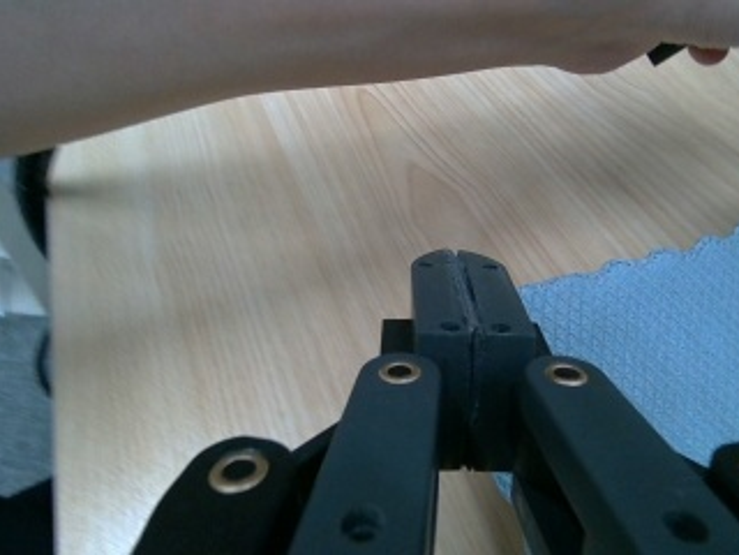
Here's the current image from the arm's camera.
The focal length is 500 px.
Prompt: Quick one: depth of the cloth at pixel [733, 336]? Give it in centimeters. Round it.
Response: 15 centimeters

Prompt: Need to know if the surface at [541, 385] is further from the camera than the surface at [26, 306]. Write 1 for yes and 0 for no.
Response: 0

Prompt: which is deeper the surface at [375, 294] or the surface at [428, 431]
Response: the surface at [375, 294]

